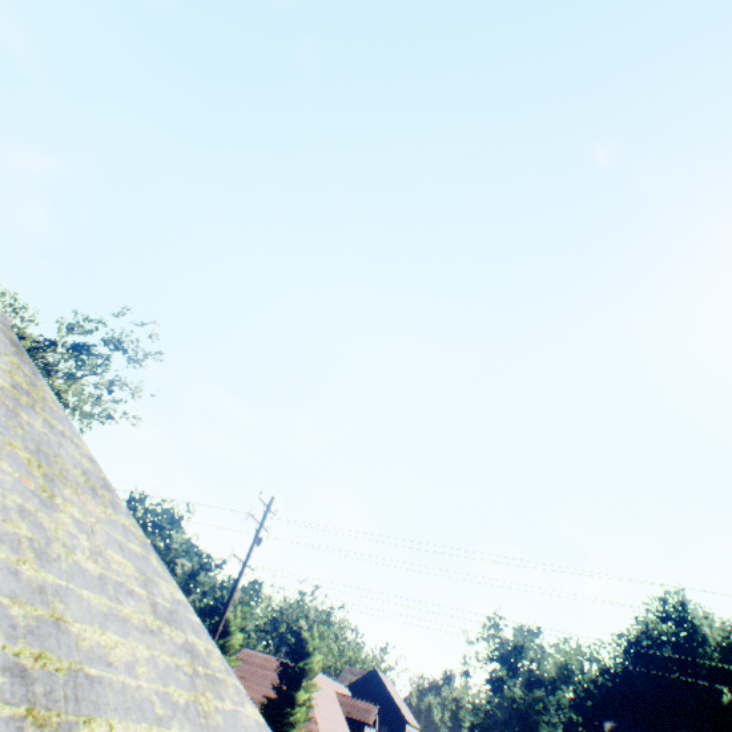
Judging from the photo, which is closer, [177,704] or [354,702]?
[177,704]

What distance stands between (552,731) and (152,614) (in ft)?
311

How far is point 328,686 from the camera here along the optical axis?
39970 millimetres

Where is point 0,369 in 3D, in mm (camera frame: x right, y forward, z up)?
(-4059, 4840, -30)

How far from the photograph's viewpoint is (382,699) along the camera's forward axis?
5485cm

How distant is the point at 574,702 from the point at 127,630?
246 ft

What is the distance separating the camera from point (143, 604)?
14.6 ft

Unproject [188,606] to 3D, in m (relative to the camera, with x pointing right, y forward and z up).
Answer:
(-2.20, 5.42, -2.98)

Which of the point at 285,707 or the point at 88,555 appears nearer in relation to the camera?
the point at 88,555

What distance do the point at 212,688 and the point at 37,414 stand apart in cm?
359

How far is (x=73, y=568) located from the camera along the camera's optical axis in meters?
3.76

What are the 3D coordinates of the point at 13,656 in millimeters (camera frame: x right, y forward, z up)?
(-2131, 2670, -1760)

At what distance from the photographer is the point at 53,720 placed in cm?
264

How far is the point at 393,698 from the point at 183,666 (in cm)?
6331

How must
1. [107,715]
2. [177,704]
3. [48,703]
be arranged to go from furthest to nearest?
[177,704]
[107,715]
[48,703]

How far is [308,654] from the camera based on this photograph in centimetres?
3001

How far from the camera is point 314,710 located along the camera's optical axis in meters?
31.7

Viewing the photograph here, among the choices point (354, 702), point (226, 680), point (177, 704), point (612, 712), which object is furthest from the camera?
point (612, 712)

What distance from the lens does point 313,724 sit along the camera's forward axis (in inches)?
1194

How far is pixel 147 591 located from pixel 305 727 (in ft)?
112

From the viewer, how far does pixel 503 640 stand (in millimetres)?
78762

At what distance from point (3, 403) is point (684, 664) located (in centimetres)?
7162

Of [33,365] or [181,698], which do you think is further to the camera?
[33,365]
